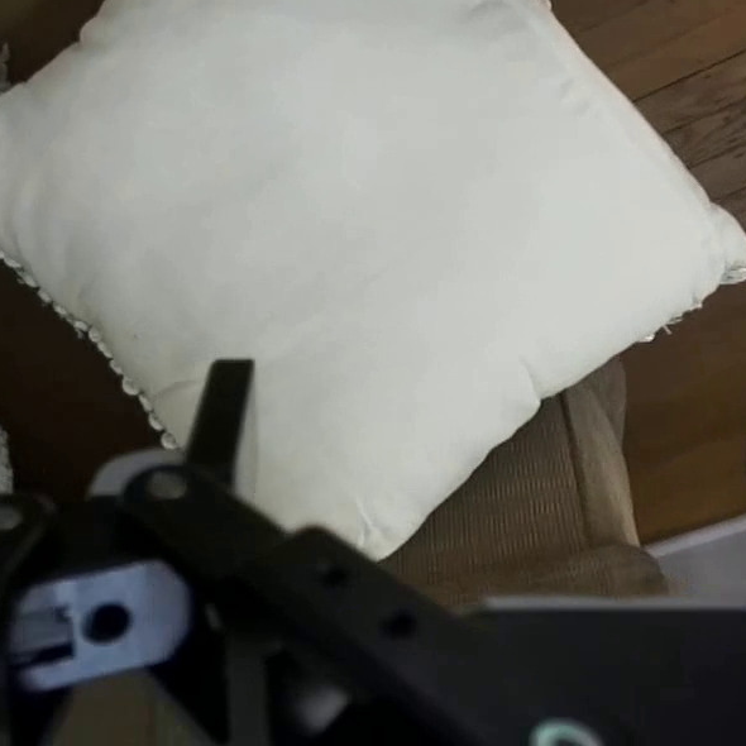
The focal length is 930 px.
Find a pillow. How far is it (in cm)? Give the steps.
Pixel: (324, 178)
Edge pixels: (147, 397), (548, 14)
Size in the image = sqrt((548 - 147)**2 + (397 - 14)**2) = 555 px
Actual size ~ 38.5 cm
Distance = focal length * actual size / size in the image = 930 * 38.5 / 555 = 64.5 cm
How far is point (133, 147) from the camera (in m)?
0.625
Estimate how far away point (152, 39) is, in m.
0.632
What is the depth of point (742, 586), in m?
1.471
